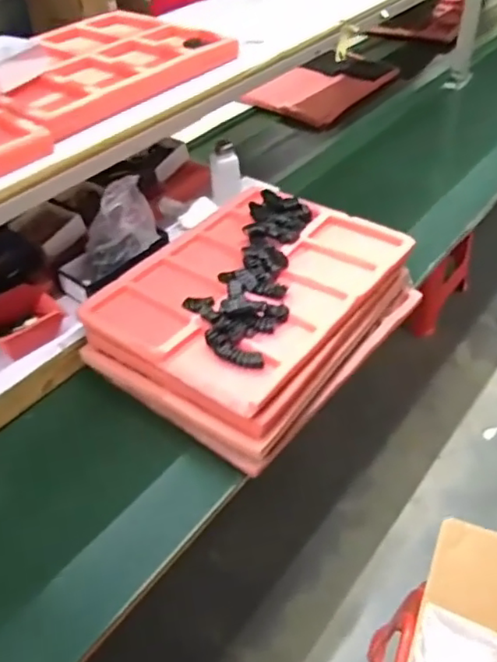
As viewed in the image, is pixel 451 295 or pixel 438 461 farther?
pixel 451 295

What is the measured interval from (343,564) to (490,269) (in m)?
1.236

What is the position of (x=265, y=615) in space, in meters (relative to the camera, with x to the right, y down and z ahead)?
(0.040, 0.683, 1.390)

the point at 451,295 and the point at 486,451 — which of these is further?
the point at 451,295

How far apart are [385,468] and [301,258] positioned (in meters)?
0.864

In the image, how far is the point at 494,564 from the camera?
0.585 metres

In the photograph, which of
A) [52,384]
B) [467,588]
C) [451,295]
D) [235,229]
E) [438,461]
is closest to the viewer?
[467,588]

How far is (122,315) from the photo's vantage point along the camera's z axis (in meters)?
0.952

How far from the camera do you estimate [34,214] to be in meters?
1.102

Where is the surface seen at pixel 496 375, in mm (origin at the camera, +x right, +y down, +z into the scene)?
(822, 147, 1920)

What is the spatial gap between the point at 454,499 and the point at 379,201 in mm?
904

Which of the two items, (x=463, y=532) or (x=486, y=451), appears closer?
(x=463, y=532)

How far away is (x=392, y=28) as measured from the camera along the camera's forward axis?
2104 millimetres

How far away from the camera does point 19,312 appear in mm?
988

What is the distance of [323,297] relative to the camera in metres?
0.970

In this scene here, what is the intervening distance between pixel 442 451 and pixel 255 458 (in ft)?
3.528

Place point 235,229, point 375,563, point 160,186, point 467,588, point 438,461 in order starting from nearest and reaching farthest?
point 467,588
point 235,229
point 160,186
point 375,563
point 438,461

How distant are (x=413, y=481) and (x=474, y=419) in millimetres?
319

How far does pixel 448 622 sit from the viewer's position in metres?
0.547

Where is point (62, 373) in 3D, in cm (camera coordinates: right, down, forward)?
(-31.4, 7.1, 98.6)

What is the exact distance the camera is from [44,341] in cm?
97.0

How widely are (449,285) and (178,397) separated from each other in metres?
1.458

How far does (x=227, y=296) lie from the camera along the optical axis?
0.961 meters
